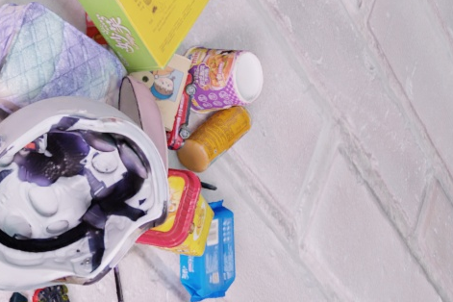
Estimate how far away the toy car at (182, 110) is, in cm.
133.0
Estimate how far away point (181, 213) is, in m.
1.224
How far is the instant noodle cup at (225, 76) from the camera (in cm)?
138.5
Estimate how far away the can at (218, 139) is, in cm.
140.2
